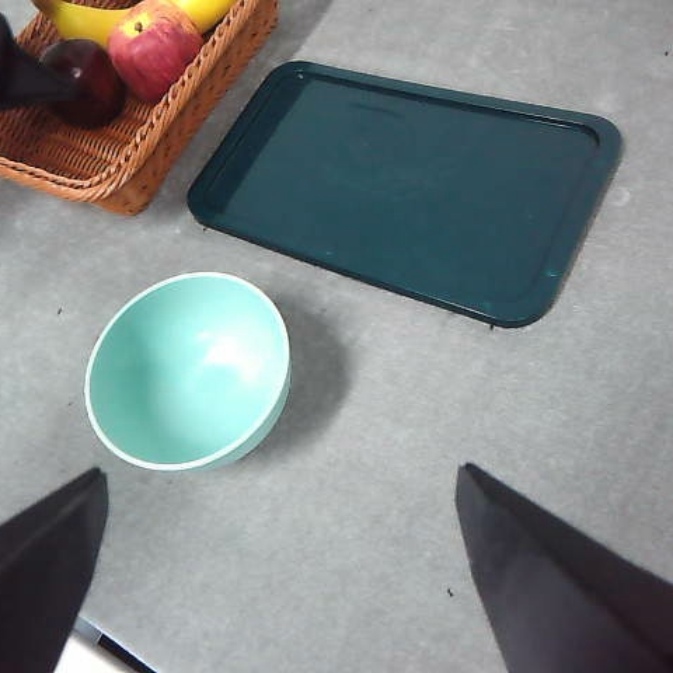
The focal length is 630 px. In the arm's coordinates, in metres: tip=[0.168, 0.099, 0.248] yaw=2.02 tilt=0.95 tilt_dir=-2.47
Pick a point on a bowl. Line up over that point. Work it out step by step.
Bowl: at (189, 370)
Spot straight below the gripper: (418, 630)
Error right in the image: about -0.128 m
Error up in the image: about 0.154 m
Image right, in the arm's axes = (cos(yaw), sin(yaw)) = (cos(2.02), sin(2.02)) = (-0.434, 0.901)
Image up, in the arm's axes = (-sin(yaw), cos(yaw)) = (-0.901, -0.434)
Move = error right * image right + error up * image up = -0.128 * (-0.434, 0.901) + 0.154 * (-0.901, -0.434) = (-0.083, -0.182) m
New position = tip + move = (0.168, 0.099) + (-0.083, -0.182) = (0.085, -0.083) m
Length of the move = sqrt((-0.083)^2 + (-0.182)^2) = 0.200 m
Lined up already (within 0.02 m)? 0.200 >= 0.02, so no
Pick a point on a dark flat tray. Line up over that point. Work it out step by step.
Dark flat tray: at (404, 189)
Spot straight below the gripper: (418, 630)
Error right in the image: about 0.021 m (as if seen from straight overhead; perspective puts the point's pixel left of the landing spot)
Error up in the image: about 0.272 m
Image right, in the arm's axes = (cos(yaw), sin(yaw)) = (cos(2.02), sin(2.02)) = (-0.434, 0.901)
Image up, in the arm's axes = (-sin(yaw), cos(yaw)) = (-0.901, -0.434)
Move = error right * image right + error up * image up = 0.021 * (-0.434, 0.901) + 0.272 * (-0.901, -0.434) = (-0.254, -0.099) m
New position = tip + move = (0.168, 0.099) + (-0.254, -0.099) = (-0.086, 0.000) m
Length of the move = sqrt((-0.254)^2 + (-0.099)^2) = 0.273 m
Lined up already (within 0.02 m)? 0.273 >= 0.02, so no
